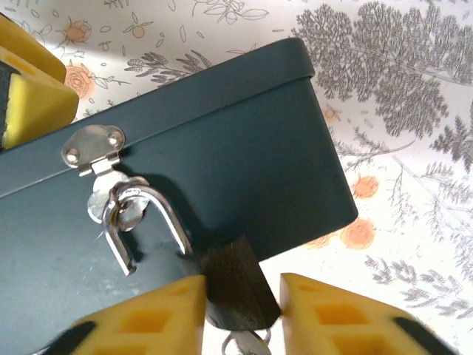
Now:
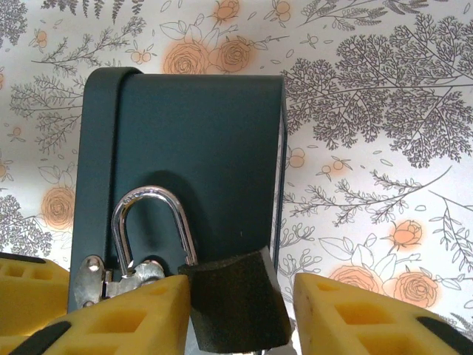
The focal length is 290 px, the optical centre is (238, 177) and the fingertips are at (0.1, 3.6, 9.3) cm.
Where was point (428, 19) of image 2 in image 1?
[436, 13]
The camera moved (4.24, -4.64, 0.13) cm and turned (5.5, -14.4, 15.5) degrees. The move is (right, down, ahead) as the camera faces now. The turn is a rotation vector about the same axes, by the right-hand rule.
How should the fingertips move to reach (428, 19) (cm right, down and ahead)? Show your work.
In image 1: (436, 13)
Lens distortion: small
With the camera's turn undone = (436, 13) rotated by (-5.5, 14.4, -15.5) degrees = (487, -45)
Disparity in y = -45 - 19 = -64 px
Pixels from centre = -45 - 177 = -222 px
Depth = (focal length * move down - pixels from centre * move ahead) / disparity = (290 * (-4.64) - (-222) * 0.13) / (-64) = (-1345.6 - (-28.86)) / (-64) = -1316.74 / (-64) = 20.6 cm
Right of the camera: about 13.7 cm
Down from the camera: about -11.4 cm
Offset = (right, down, depth) - fingertips = (13.7, -11.4, 20.6) - (0.1, 3.6, 9.3) = (13.6, -15.0, 11.3) cm
Would the fingertips close on that exact spot? no
